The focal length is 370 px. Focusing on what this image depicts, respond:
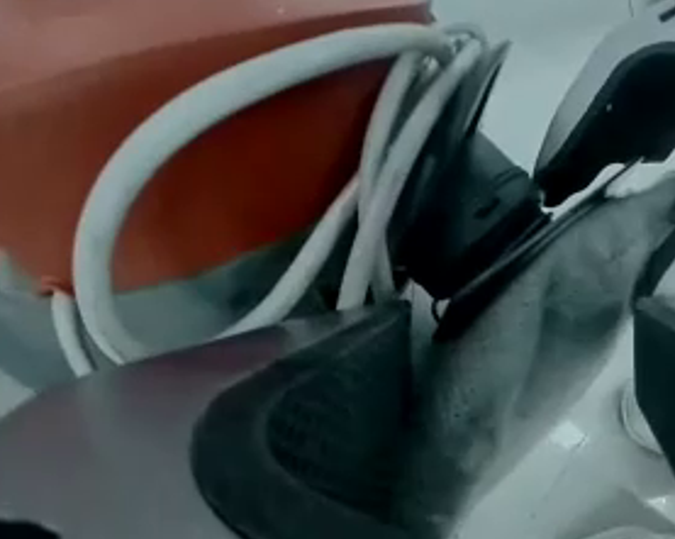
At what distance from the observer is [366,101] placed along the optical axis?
0.334 feet

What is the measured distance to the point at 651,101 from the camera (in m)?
0.107

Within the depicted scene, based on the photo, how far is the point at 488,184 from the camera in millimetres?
120

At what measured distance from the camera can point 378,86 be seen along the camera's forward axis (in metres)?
0.100

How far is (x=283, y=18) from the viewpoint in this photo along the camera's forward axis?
8.0cm

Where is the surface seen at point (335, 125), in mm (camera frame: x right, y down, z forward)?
(-3, -40, 104)

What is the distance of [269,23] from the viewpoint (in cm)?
7.8

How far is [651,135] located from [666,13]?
6.1cm

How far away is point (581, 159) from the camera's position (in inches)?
5.00

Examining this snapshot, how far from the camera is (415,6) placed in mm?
91

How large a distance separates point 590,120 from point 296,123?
0.115 meters

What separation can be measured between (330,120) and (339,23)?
0.027 metres

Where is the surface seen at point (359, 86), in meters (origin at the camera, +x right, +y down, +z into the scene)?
(0.003, -0.050, 0.098)

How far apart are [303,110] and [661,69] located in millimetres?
142

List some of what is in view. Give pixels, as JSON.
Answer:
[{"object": "vacuum", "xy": [147, 71]}, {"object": "cloth", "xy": [556, 291]}]
